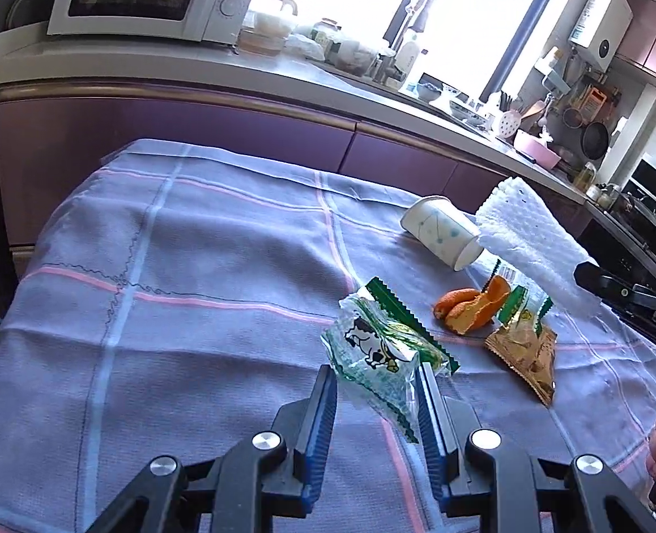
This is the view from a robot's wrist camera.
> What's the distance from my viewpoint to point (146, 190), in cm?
27.7 centimeters
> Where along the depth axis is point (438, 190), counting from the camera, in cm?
90.0 centimeters
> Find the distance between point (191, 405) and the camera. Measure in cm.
15.6 centimeters
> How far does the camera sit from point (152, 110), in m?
0.489 meters
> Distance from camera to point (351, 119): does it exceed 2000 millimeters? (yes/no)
no
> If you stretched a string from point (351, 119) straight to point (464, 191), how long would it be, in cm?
45.4 centimeters
